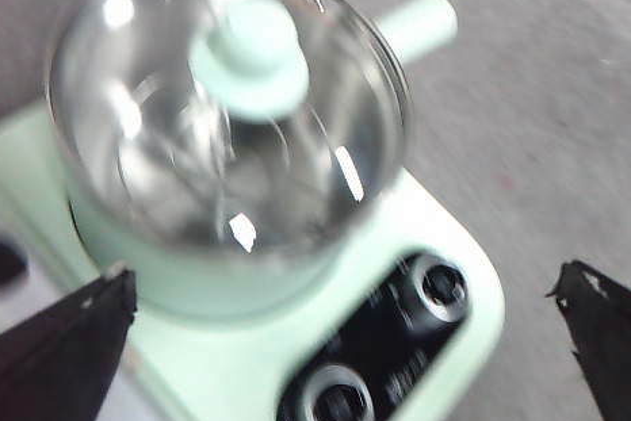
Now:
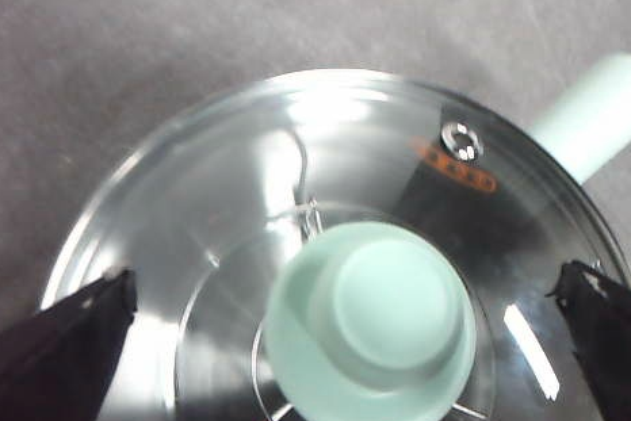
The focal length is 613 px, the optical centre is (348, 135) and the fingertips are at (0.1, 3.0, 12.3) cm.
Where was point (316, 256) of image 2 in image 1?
[223, 20]
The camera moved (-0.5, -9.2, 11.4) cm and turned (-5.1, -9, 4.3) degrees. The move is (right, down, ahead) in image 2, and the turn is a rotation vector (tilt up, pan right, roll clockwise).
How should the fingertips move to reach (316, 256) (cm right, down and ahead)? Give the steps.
In image 1: (223, 20)
Lens distortion: small
With the camera's turn undone = (223, 20) rotated by (5.1, 9, -4.3) degrees = (309, -28)
Shift in y = -28 - 256 = -284 px
Pixels from centre = -28 - 135 = -163 px
Depth = (focal length · move down - pixels from centre · move ahead) / shift = (613 · (-9.2) - (-163) · 11.4) / (-284) = (-5639.6 - (-1858.2)) / (-284) = -3781.4 / (-284) = 13.3 cm
Right of the camera = (x - centre x) · depth / focal length = (316 - 348) · 13.3 / 613 = -0.7 cm
Down from the camera = (y - centre y) · depth / focal length = (256 - 135) · 13.3 / 613 = 2.6 cm
Offset = (right, down, depth) - fingertips = (-0.7, 2.6, 13.3) - (0.1, 3.0, 12.3) = (-0.8, -0.4, 1.0) cm
If I closed now, would that point be between the fingertips? maybe
